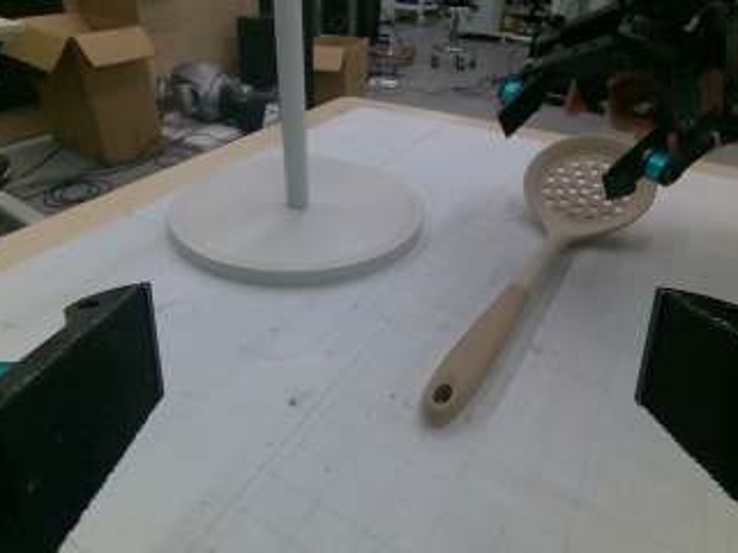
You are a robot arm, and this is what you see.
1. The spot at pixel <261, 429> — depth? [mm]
Roughly 243 millimeters.
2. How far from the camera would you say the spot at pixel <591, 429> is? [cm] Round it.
I'd estimate 26 centimeters.
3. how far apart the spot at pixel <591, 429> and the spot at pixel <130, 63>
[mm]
Best guess: 2267 millimeters.
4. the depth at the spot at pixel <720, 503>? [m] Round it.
I'd estimate 0.23 meters.
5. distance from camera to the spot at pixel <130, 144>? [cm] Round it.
215 centimeters.
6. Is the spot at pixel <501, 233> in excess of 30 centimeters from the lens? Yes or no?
yes
